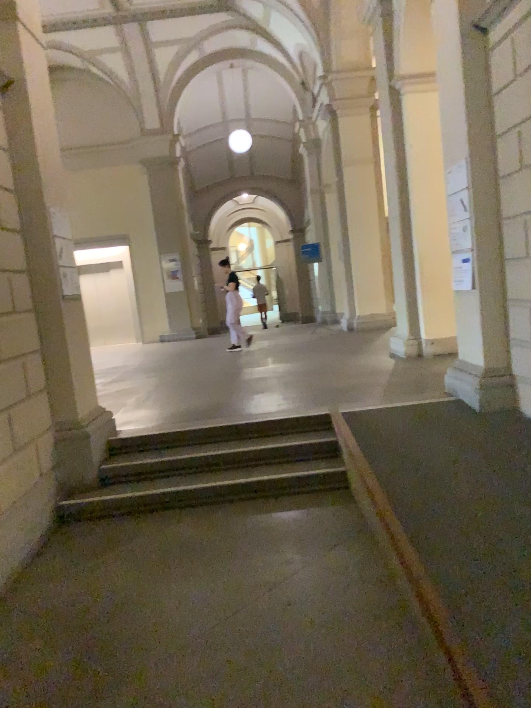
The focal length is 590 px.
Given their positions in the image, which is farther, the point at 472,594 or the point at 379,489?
the point at 379,489

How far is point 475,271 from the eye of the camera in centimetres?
434

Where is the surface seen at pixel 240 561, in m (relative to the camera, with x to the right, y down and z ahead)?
(-0.14, 1.14, 3.20)

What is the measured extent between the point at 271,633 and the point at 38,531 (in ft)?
6.13

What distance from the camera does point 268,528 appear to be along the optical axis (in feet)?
11.7

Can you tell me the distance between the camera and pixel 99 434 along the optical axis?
4.64m

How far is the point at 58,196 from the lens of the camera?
4.48m

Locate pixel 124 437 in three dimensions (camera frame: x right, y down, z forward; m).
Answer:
(-1.17, 0.70, 4.82)

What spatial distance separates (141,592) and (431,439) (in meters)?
2.06

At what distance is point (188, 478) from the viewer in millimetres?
4363

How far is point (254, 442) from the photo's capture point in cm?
466

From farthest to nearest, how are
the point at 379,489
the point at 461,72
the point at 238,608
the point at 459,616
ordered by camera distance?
the point at 461,72 → the point at 379,489 → the point at 238,608 → the point at 459,616

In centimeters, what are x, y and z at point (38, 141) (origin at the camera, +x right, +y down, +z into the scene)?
(-167, -155, 430)

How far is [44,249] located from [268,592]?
2.80m

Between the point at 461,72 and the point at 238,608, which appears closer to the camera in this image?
the point at 238,608

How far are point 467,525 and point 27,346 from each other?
2.91 metres

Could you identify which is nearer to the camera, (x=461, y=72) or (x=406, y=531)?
(x=406, y=531)

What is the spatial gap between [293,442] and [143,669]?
7.69ft

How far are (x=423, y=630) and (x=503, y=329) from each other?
2494 millimetres

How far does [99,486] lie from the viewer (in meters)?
4.38

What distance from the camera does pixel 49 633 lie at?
270 cm

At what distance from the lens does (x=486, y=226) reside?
425 cm

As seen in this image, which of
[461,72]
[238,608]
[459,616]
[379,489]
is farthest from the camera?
[461,72]
